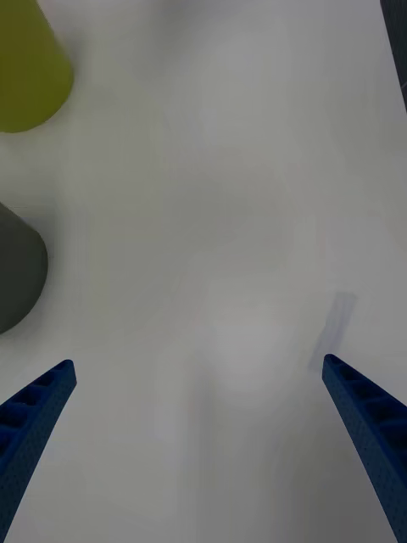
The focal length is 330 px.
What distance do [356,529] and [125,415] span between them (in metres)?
0.22

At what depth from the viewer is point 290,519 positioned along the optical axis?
279mm

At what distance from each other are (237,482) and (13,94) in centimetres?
52.9

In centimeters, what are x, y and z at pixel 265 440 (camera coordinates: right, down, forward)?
(5.9, 15.4, 30.5)

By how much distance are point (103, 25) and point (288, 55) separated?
302mm

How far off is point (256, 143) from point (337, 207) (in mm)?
127

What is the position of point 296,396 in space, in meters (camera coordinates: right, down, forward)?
(0.089, 0.116, 0.313)

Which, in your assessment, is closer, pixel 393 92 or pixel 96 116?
pixel 393 92

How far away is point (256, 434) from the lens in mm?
309

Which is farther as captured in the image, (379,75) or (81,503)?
(379,75)

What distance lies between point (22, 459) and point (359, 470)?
0.928 feet

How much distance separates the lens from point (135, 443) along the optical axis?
0.33 meters

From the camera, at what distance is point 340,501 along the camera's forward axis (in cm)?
27.7

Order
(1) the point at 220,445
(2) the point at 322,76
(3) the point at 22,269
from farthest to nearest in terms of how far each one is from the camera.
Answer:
(2) the point at 322,76 → (3) the point at 22,269 → (1) the point at 220,445

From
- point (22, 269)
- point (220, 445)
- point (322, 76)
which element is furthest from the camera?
point (322, 76)

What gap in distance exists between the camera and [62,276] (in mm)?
409

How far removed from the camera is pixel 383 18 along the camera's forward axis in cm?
43.3

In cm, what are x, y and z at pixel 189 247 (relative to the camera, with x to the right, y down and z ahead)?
(-1.5, -3.0, 38.4)

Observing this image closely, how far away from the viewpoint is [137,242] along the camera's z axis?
0.40 metres

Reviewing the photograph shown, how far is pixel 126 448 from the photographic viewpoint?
0.33m

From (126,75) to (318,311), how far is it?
1.409ft

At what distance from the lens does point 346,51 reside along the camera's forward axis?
42.3 cm
